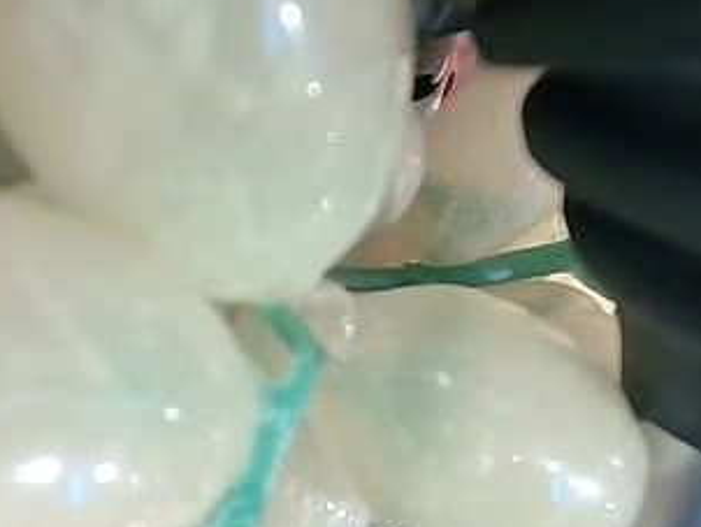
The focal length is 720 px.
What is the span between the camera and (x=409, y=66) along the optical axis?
65 millimetres

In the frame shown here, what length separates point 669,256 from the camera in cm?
6.0

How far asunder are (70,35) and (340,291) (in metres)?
0.034

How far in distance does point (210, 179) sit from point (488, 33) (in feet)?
0.079

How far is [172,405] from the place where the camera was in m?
0.061

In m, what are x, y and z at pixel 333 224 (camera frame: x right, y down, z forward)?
(-0.002, -0.003, 0.066)

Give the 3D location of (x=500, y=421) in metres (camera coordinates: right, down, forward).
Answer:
(0.014, 0.015, 0.068)

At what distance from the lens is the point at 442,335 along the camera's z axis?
74 millimetres

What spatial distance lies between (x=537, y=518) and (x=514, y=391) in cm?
1.3

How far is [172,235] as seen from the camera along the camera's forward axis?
6.3 cm

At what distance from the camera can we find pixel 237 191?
0.062 m

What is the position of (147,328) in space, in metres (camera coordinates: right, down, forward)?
(-0.017, 0.006, 0.061)

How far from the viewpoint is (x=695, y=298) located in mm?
60

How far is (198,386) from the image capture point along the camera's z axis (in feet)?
0.207

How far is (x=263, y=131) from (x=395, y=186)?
24 millimetres

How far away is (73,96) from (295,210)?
0.019m

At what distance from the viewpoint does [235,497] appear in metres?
0.068

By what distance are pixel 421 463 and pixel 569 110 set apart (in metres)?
0.033
